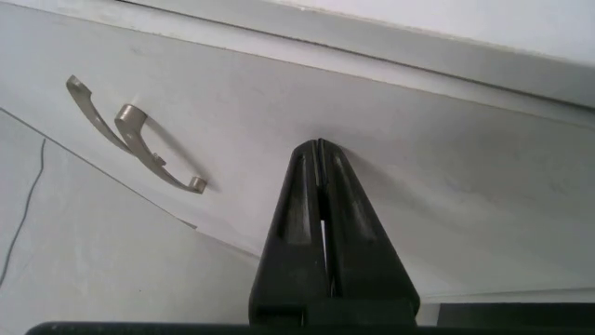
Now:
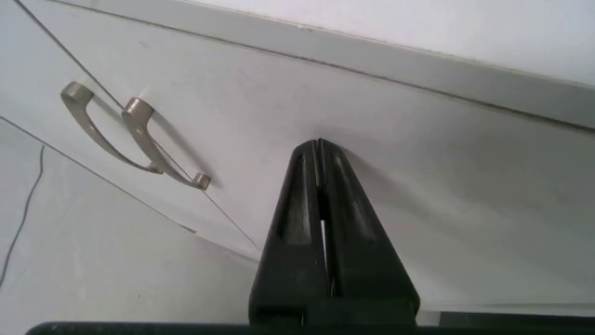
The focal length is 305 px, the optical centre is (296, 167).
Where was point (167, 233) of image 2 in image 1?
[168, 229]
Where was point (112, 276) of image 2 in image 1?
[113, 272]
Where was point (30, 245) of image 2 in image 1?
[31, 241]
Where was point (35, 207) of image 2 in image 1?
[36, 203]
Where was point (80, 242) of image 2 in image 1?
[81, 238]
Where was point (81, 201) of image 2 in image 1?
[82, 197]
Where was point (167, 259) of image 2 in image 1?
[168, 255]
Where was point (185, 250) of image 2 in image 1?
[186, 246]
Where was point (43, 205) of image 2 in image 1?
[44, 201]
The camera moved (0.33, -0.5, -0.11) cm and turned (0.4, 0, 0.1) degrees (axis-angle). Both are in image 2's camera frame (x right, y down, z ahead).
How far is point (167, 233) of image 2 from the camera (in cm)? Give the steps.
Match in image 1: (168, 229)
Lens distortion: small
Without the rotation = (168, 229) rotated by (-0.4, 0, -0.1) degrees = (168, 231)
Parallax in y = 231 - 233 = -2 px, too small to triangulate
Estimated depth ≈ 107.5 cm
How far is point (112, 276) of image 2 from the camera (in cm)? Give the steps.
Match in image 1: (113, 272)
Lens distortion: small
Without the rotation = (113, 272) rotated by (-0.4, 0, -0.1) degrees = (113, 275)
Parallax in x = 113 - 112 = 1 px, too small to triangulate
Estimated depth ≈ 101.9 cm
